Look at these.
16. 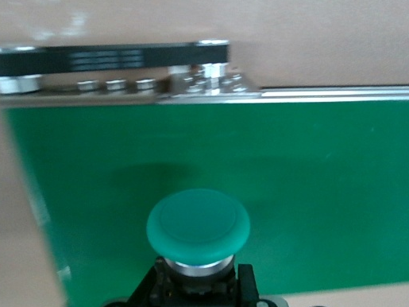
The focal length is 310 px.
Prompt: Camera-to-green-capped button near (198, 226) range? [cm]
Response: 12.8

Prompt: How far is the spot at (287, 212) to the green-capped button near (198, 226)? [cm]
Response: 8.4

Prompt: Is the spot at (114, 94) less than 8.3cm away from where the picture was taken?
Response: no

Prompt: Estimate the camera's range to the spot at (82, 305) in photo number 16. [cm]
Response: 21.0

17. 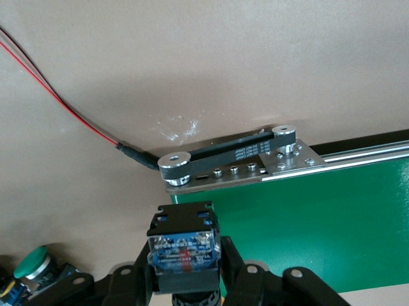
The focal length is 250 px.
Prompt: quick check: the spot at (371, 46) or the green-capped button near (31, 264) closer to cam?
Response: spot at (371, 46)

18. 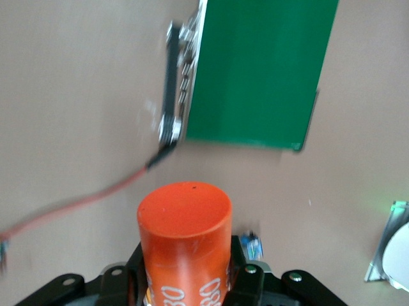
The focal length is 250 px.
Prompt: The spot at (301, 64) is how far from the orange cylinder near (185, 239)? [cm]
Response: 24.6

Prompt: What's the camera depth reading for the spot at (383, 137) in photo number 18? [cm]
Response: 43.6

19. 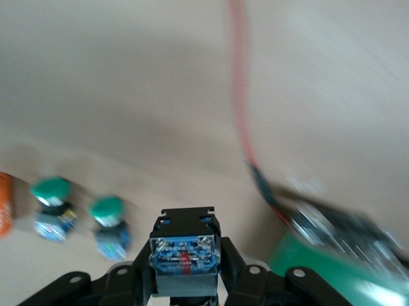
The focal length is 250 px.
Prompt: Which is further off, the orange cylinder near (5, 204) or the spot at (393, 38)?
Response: orange cylinder near (5, 204)

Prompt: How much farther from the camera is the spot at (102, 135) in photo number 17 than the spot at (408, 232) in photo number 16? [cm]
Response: 4.6

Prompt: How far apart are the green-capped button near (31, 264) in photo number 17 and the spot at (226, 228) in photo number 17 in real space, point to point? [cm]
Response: 23.8

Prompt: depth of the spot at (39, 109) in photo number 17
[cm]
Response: 24.2

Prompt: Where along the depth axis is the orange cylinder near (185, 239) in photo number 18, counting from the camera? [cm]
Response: 10.6

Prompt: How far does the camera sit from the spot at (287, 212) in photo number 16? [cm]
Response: 19.1

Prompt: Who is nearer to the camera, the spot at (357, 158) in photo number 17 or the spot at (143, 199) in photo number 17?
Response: spot at (357, 158) in photo number 17

